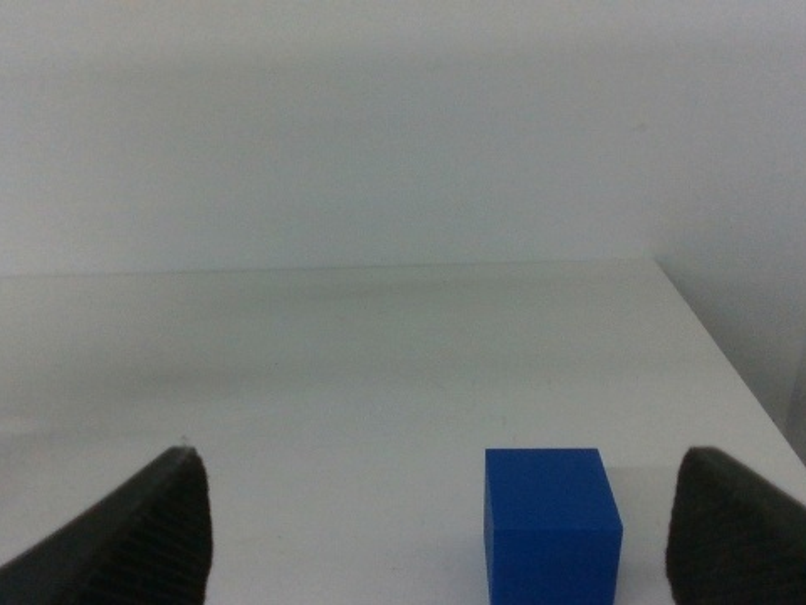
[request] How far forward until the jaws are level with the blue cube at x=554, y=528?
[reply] 147 millimetres
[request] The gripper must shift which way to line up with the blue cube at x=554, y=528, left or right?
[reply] right
